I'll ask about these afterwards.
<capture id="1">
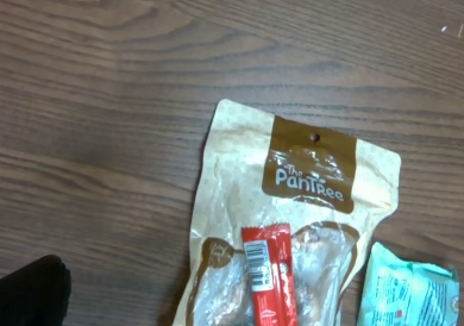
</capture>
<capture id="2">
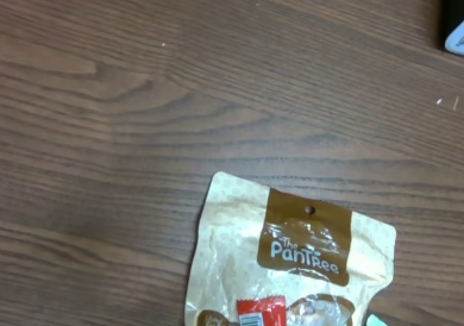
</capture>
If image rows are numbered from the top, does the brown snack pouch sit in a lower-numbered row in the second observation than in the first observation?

no

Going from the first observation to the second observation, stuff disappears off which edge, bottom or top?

bottom

